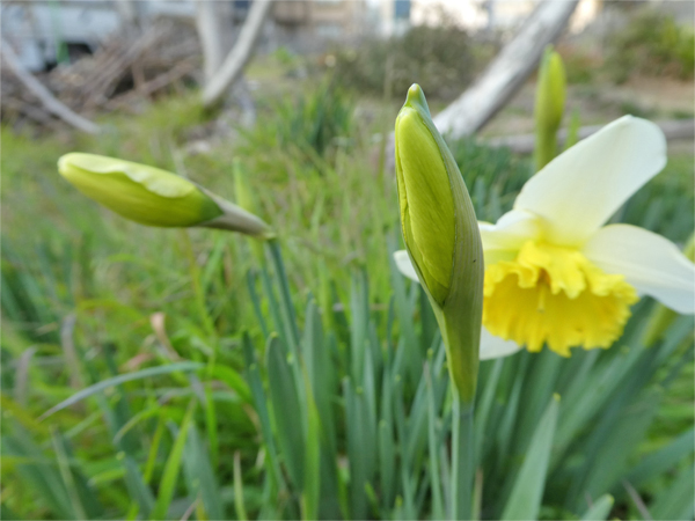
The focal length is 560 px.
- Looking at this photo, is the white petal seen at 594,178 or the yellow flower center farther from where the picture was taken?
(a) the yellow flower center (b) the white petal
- (a)
